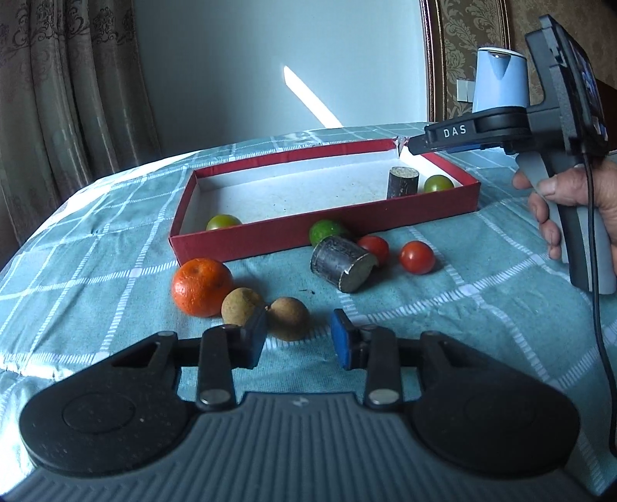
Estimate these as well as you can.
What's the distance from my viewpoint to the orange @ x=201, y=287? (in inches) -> ~7 in
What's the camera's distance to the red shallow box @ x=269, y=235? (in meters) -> ~0.24 m
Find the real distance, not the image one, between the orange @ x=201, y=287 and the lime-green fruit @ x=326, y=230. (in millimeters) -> ~103 mm
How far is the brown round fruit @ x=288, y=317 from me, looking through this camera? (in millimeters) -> ~161 mm
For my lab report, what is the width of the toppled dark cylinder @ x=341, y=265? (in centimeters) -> ~4 cm
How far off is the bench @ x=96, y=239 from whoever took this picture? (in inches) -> ~12 in
